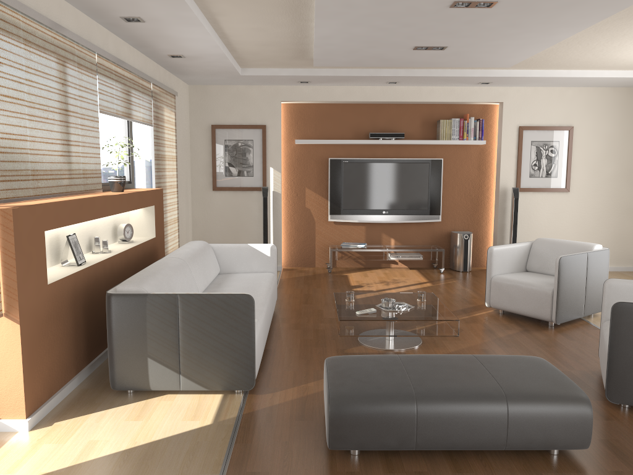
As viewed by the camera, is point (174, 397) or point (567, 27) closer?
point (174, 397)

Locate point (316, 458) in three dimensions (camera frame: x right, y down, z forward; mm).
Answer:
(-2, 1083, 2686)

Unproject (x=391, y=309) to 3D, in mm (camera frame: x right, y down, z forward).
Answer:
(597, 572, 4356)

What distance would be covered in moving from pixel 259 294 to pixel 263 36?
91.5 inches

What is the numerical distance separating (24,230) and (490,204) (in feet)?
20.8

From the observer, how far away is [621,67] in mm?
6402

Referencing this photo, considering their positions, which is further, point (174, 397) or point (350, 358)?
point (174, 397)

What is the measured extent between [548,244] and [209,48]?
3829mm

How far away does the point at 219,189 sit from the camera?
747cm

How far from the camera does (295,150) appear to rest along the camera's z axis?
7.69 meters

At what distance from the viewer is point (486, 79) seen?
6.77 metres

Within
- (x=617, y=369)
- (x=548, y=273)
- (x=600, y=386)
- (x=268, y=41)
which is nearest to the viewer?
(x=617, y=369)

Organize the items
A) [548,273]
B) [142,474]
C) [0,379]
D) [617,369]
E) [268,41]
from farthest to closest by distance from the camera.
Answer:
[548,273] → [268,41] → [617,369] → [0,379] → [142,474]

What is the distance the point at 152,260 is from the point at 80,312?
1.70m

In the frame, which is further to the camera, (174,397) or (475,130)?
(475,130)

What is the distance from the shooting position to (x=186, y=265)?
14.4ft

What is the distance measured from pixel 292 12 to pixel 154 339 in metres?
2.61

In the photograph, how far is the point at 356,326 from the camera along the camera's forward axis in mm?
4315

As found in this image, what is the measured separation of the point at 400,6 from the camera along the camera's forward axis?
3743 mm

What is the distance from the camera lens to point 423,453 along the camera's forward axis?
2.74 m

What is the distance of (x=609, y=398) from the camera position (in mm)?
3230

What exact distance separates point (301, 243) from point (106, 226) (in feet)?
11.4

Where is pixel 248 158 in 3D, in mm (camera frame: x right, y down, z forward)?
(-927, -1078, 7439)
